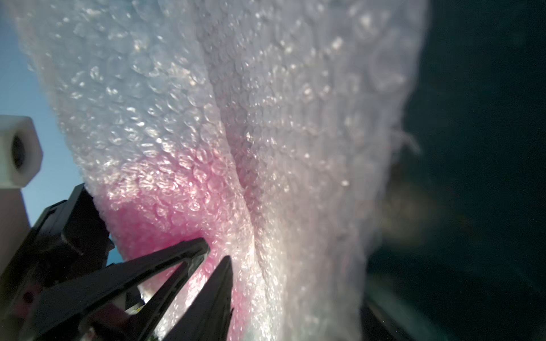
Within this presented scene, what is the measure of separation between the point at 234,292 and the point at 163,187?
0.095m

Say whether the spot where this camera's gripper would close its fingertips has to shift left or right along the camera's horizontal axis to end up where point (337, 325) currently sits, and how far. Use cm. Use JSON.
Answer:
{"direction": "right", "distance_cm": 2.6}

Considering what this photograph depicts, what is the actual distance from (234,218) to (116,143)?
81 millimetres

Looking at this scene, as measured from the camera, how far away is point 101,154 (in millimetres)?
107

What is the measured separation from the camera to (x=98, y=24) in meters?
0.081

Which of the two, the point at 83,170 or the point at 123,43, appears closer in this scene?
the point at 123,43

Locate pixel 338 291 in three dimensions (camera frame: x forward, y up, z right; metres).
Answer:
(0.075, -0.047, 0.026)

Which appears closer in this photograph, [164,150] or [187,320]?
[187,320]

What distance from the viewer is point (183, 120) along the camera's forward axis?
99mm

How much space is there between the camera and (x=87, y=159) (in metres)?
0.107

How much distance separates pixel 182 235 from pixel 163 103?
3.22 inches

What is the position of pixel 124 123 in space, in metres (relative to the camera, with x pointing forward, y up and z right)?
(0.099, 0.019, -0.077)

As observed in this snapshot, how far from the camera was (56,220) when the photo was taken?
0.121 metres

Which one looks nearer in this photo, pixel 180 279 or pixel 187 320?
pixel 187 320

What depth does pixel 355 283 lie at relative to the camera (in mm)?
74

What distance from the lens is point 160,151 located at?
0.351ft

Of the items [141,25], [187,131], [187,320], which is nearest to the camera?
[187,320]

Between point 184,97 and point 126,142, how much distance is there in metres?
0.043

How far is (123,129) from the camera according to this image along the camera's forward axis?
0.100 m

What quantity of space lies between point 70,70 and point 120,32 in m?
0.030

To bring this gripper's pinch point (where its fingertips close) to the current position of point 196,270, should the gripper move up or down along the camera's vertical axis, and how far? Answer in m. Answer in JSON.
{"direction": "down", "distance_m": 0.025}

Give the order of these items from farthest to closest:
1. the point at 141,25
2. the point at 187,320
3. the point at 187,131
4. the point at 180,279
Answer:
the point at 180,279
the point at 187,131
the point at 141,25
the point at 187,320

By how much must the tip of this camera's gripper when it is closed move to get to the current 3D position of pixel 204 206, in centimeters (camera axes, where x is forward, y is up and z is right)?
(3.1, 2.4, -4.5)

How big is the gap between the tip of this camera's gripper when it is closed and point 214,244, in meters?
0.061

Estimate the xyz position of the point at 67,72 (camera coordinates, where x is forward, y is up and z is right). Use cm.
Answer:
(8.8, 3.9, -9.4)

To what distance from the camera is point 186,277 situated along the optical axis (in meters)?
0.136
